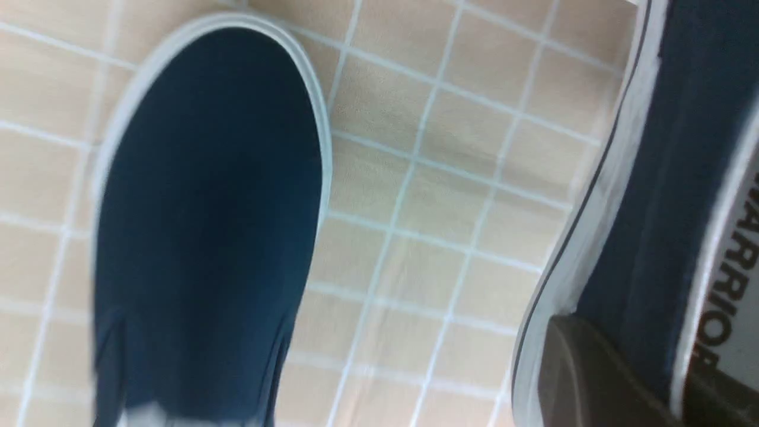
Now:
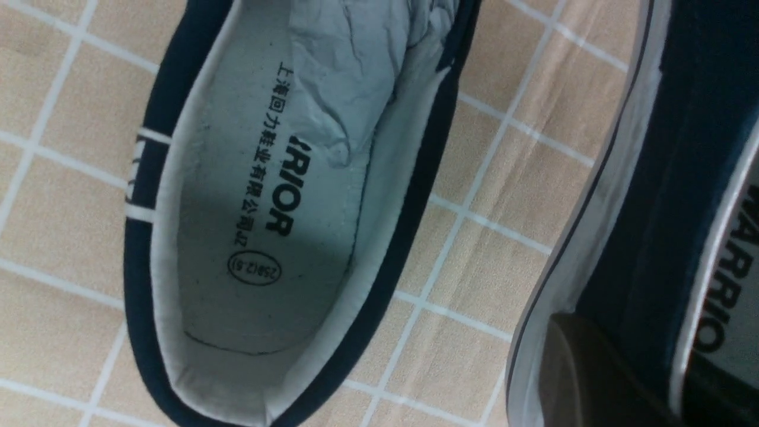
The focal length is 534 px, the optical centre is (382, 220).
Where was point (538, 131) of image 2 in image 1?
[370, 372]
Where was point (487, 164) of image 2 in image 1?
[335, 404]
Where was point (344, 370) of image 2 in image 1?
out of view
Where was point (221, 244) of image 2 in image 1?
out of view
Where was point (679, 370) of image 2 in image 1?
on the gripper
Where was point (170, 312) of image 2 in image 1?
out of view
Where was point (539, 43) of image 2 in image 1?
[359, 315]
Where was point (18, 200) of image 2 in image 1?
out of view
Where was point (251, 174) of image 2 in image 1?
out of view
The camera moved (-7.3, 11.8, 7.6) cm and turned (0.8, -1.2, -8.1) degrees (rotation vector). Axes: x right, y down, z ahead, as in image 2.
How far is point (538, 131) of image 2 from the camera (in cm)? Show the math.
In image 1: (370, 372)
Lens distortion: small
Corrected for the turn = (370, 372) rotated by (-0.8, 1.2, 8.1) degrees = (359, 378)
Disparity in y = 378 − 131 = 247 px
Pixels from centre = 378 − 220 = 158 px
Depth = (focal length × move down − pixels from centre × move ahead) ÷ disparity = (534 × 11.8 − 158 × 7.6) ÷ 247 = (6301.2 − 1200.8) ÷ 247 = 5100.4 ÷ 247 = 20.6 cm
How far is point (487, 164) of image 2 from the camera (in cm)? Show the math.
In image 1: (335, 404)
Lens distortion: small
Corrected for the turn = (335, 404) rotated by (-0.8, 1.2, 8.1) degrees = (320, 404)
Disparity in y = 404 − 164 = 240 px
Pixels from centre = 404 − 220 = 184 px
Depth = (focal length × move down − pixels from centre × move ahead) ÷ disparity = (534 × 11.8 − 184 × 7.6) ÷ 240 = (6301.2 − 1398.4) ÷ 240 = 4902.8 ÷ 240 = 20.4 cm
